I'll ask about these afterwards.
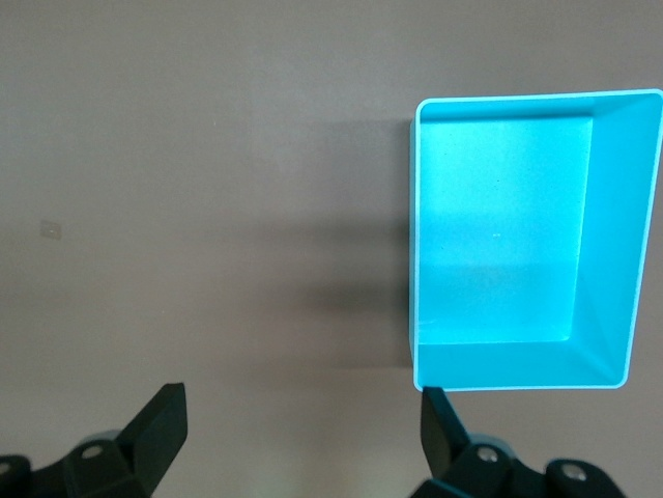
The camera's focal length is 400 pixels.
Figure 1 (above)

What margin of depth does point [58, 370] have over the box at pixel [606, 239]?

10.9 cm.

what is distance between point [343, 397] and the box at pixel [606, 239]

39.8 cm.

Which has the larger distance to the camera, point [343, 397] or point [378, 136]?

Point [343, 397].

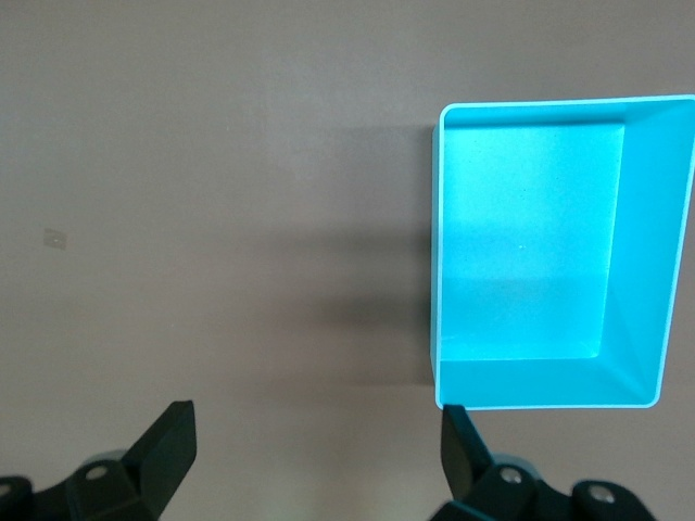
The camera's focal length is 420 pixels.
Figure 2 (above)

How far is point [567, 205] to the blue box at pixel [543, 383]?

21.6 cm.

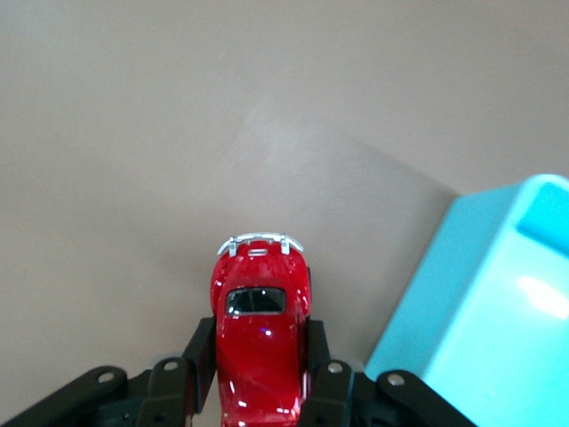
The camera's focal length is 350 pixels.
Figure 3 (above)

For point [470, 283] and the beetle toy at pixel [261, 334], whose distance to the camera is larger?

Point [470, 283].

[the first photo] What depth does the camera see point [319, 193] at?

51.5 cm.

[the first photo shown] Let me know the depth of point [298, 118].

49.6 cm.

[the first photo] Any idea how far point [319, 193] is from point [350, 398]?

29.6 cm.

